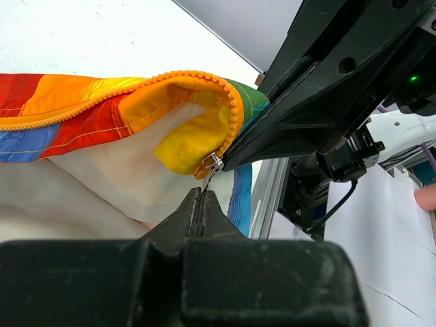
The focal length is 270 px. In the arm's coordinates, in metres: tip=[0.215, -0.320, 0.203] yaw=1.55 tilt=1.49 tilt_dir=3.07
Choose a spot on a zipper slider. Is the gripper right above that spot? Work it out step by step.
Zipper slider: pixel (212, 163)
Where the gripper would land: (119, 267)
Error right in the picture ≈ -0.004 m
Error up in the picture ≈ 0.011 m
Picture right, in the arm's axes = (cos(yaw), sin(yaw)) = (cos(1.55), sin(1.55)) = (0.021, 1.000)
Picture up, in the arm's axes = (-sin(yaw), cos(yaw)) = (-1.000, 0.021)
Move = error right · picture right + error up · picture up = -0.004 · (0.021, 1.000) + 0.011 · (-1.000, 0.021) = (-0.011, -0.004) m
Target = tip + move = (0.215, -0.320) + (-0.011, -0.004) = (0.204, -0.324) m
Length of the move = √((-0.011)² + (-0.004)²) = 0.012 m
Lined up (within 0.02 m)? 0.012 < 0.02, so yes
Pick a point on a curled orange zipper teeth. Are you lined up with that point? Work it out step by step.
Curled orange zipper teeth: pixel (171, 76)
Where the gripper would land: (119, 267)
Error right in the picture ≈ -0.039 m, after correcting for the viewing angle (in raw pixels, the point is right of the landing spot)
Error up in the picture ≈ 0.036 m
Picture right, in the arm's axes = (cos(yaw), sin(yaw)) = (cos(1.55), sin(1.55)) = (0.021, 1.000)
Picture up, in the arm's axes = (-sin(yaw), cos(yaw)) = (-1.000, 0.021)
Move = error right · picture right + error up · picture up = -0.039 · (0.021, 1.000) + 0.036 · (-1.000, 0.021) = (-0.037, -0.038) m
Target = tip + move = (0.215, -0.320) + (-0.037, -0.038) = (0.178, -0.358) m
Length of the move = √((-0.037)² + (-0.038)²) = 0.053 m
Lined up (within 0.02 m)? 0.053 ≥ 0.02, so no
